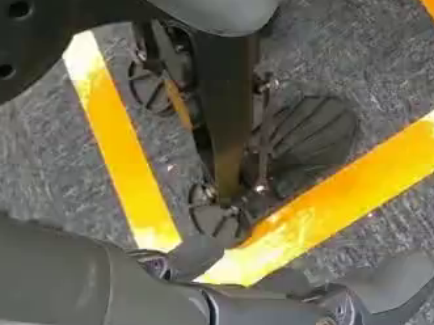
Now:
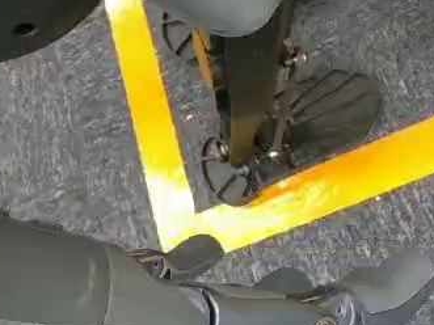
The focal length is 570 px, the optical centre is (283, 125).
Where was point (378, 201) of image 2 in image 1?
[371, 217]
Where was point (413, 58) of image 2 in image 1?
[380, 73]
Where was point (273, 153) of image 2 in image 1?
[260, 188]
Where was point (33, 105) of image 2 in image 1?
[8, 184]
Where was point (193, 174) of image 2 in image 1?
[182, 225]
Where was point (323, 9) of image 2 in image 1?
[284, 42]
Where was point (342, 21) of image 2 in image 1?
[305, 49]
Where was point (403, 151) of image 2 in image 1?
[386, 164]
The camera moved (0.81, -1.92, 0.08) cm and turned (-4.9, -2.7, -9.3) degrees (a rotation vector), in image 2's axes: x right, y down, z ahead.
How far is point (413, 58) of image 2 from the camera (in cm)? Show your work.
Match in image 1: (380, 73)
Lens distortion: small
Corrected for the turn = (380, 73) rotated by (4.9, 2.7, 9.3) degrees = (420, 42)
Shift in y = 42 − 58 = -16 px
Pixels from centre = 42 − 125 = -83 px
Depth = (focal length × move down − pixels from centre × move ahead) / shift = (570 × (-1.92) − (-83) × 0.08) / (-16) = (-1094.4 − (-6.64)) / (-16) = -1087.76 / (-16) = 68.0 cm
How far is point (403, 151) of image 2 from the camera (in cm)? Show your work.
Match in image 1: (386, 164)
Lens distortion: small
Corrected for the turn = (386, 164) rotated by (4.9, 2.7, 9.3) degrees = (410, 134)
Shift in y = 134 − 151 = -17 px
Pixels from centre = 134 − 125 = 9 px
Depth = (focal length × move down − pixels from centre × move ahead) / shift = (570 × (-1.92) − 9 × 0.08) / (-17) = (-1094.4 − 0.72) / (-17) = -1095.12 / (-17) = 64.4 cm
